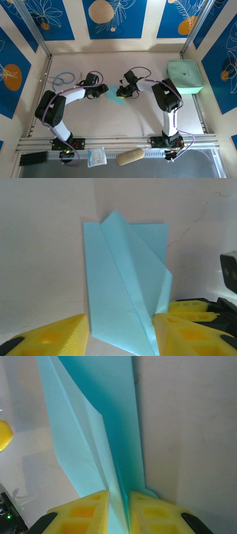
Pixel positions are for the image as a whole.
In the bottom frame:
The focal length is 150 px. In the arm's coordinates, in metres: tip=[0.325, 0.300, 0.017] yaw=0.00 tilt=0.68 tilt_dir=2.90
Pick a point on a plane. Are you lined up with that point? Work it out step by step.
Plane: at (111, 430)
Where the gripper would land, going straight down: (121, 496)
Gap right in the picture ≈ -0.007 m
Gap up in the picture ≈ 0.043 m
Picture right, in the arm's axes = (cos(yaw), sin(yaw)) = (cos(0.00), sin(0.00)) = (1.000, 0.000)
Picture up, in the arm's axes = (-sin(yaw), cos(yaw)) = (0.000, 1.000)
Move = gap right * picture right + gap up * picture up = -0.007 * (1.000, 0.000) + 0.043 * (0.000, 1.000) = (-0.007, 0.043) m
Target = tip + move = (0.325, 0.300) + (-0.007, 0.043) = (0.318, 0.343) m
Distance to move = sqrt((-0.007)^2 + 0.043^2) = 0.044 m
Lined up (within 0.02 m)? 0.044 >= 0.02, so no
